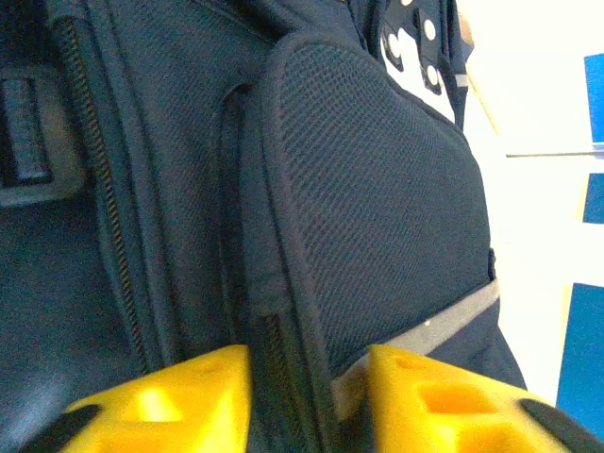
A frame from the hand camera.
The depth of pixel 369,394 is 0.088 m.
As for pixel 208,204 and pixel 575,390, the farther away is pixel 575,390.
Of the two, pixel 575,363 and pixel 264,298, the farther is pixel 575,363.
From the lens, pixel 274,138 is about 0.086 m away.
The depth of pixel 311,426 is 0.081 m.
